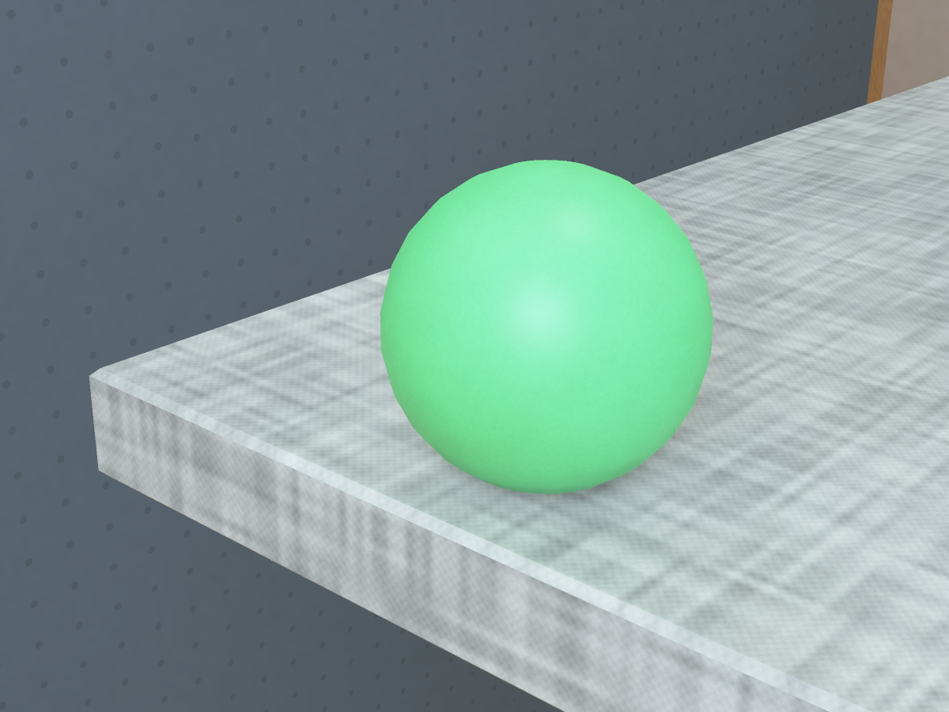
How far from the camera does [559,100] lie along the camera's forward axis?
0.923m

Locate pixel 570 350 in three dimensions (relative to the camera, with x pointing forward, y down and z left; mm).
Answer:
(260, -1, -17)

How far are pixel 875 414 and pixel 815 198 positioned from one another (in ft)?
0.589

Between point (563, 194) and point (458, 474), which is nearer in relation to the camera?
point (563, 194)

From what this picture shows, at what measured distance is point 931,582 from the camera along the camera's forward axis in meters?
0.267

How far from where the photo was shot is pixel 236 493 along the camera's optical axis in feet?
1.078

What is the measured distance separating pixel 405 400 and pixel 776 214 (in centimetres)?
23.6

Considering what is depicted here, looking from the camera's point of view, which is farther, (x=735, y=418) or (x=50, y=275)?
(x=50, y=275)

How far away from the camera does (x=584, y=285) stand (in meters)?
0.260

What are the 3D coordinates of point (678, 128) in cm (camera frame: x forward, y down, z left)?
(103.7, -16.3, -14.6)

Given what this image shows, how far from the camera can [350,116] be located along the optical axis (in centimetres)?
78.7

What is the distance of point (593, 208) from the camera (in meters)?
0.268

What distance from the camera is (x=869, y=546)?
279mm

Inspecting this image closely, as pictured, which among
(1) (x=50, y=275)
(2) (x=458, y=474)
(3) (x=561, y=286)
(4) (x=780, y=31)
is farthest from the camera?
(4) (x=780, y=31)

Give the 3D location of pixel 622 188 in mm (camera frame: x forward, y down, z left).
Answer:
(278, -32, -28)

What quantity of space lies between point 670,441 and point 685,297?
0.058 m

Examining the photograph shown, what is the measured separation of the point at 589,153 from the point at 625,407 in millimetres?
714

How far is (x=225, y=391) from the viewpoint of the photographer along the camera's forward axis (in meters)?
0.344

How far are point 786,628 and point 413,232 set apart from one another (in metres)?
0.103

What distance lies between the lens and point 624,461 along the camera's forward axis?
277mm

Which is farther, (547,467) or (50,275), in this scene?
(50,275)

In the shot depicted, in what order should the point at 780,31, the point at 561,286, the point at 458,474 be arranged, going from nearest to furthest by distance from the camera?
the point at 561,286, the point at 458,474, the point at 780,31

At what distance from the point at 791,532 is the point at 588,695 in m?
0.052
